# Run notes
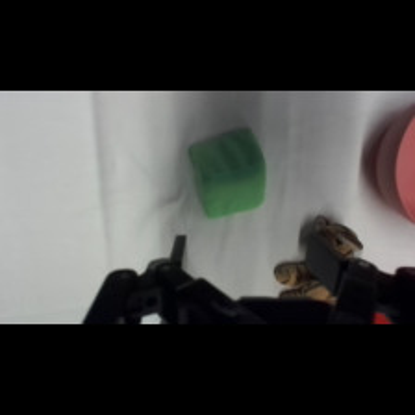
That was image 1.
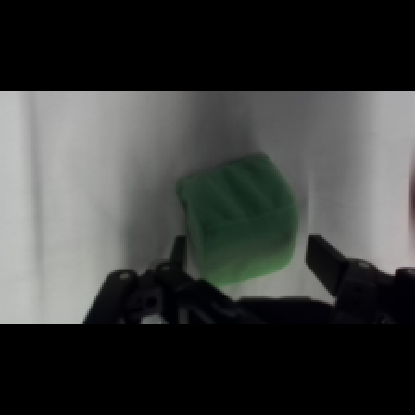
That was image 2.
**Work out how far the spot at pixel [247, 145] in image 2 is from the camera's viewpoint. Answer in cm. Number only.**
19.3

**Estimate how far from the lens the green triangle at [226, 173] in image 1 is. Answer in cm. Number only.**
25.1

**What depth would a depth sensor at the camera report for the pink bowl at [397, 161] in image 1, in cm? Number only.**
24.0

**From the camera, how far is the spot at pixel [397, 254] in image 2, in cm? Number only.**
21.7

